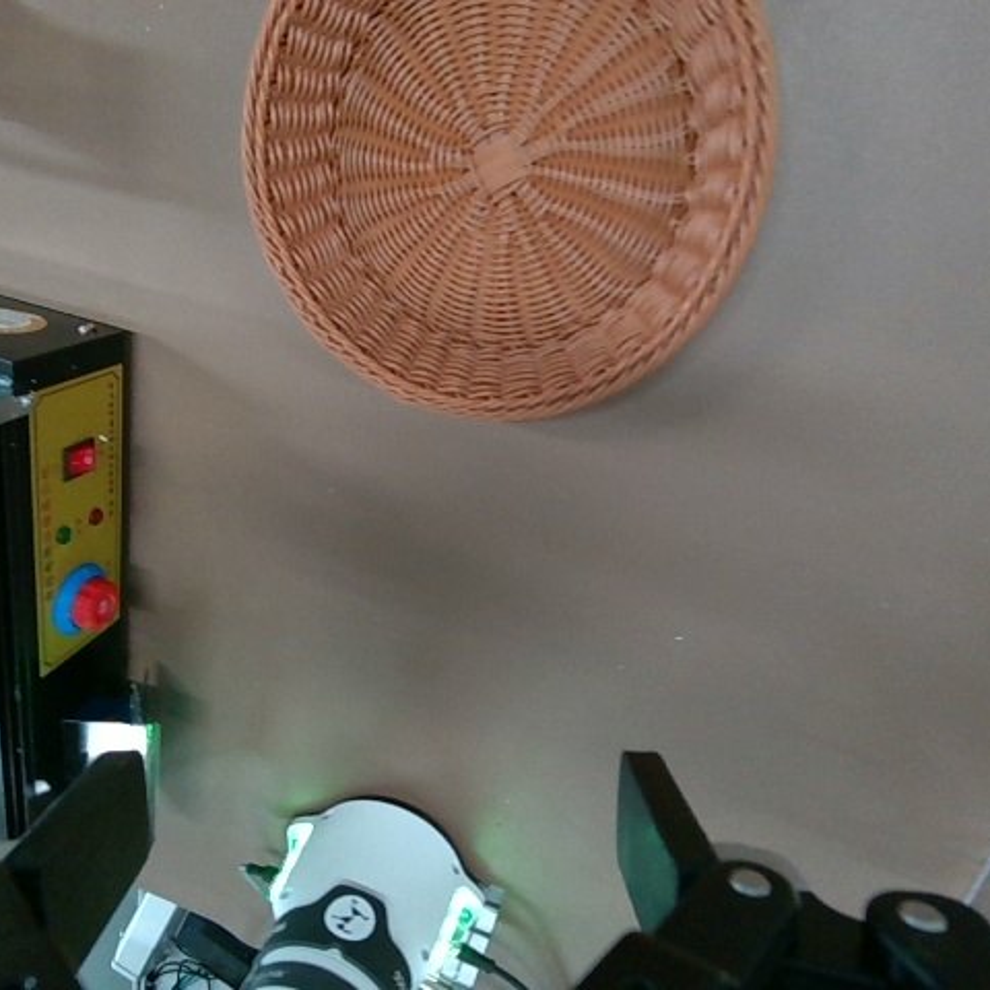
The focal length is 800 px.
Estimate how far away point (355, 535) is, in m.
0.61
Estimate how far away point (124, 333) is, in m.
0.59
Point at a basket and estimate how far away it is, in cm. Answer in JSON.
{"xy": [510, 196], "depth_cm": 48.1}
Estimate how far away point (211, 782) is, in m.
0.77
